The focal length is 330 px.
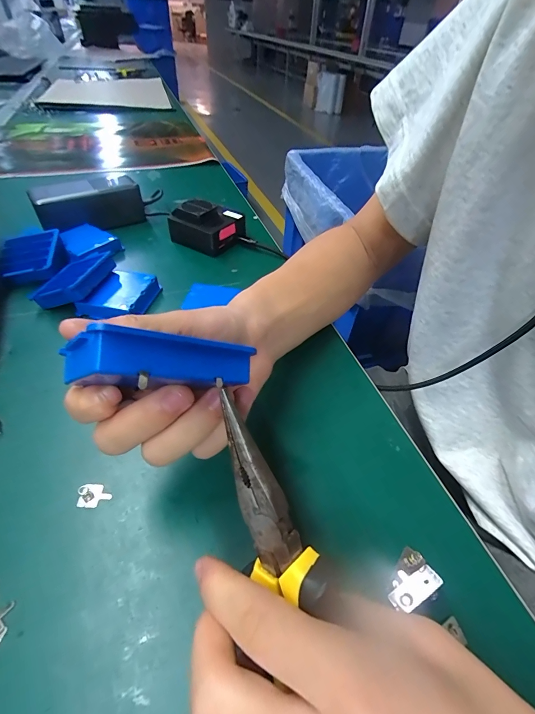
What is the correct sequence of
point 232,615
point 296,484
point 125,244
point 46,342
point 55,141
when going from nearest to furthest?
1. point 232,615
2. point 296,484
3. point 46,342
4. point 125,244
5. point 55,141

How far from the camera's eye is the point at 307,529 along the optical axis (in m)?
0.210

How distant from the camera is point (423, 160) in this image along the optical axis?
0.242 m

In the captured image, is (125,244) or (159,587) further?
(125,244)

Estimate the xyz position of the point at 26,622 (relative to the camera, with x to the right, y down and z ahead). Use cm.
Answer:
(-12.4, 13.6, 17.0)

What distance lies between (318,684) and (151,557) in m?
0.125

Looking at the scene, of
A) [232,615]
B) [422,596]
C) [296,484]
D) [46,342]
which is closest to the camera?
[232,615]

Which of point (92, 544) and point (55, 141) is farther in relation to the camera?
point (55, 141)

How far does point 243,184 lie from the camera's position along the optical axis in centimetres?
208.2

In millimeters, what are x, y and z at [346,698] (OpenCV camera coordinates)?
(23, 100, 97)

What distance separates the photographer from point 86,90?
48.33 inches

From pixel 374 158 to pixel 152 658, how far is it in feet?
2.972

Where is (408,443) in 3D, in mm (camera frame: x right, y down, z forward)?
(109, 66, 256)

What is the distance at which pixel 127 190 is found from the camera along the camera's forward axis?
443 millimetres

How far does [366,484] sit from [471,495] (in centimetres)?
16.4

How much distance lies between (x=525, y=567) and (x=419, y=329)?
0.745ft

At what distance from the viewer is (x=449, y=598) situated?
0.172 meters

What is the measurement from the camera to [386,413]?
278mm

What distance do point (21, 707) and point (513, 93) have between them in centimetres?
39.7

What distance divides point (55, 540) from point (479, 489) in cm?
35.1

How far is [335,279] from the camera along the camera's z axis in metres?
0.309

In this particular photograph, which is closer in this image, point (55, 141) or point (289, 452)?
point (289, 452)

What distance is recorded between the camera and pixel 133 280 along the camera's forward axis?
358 mm
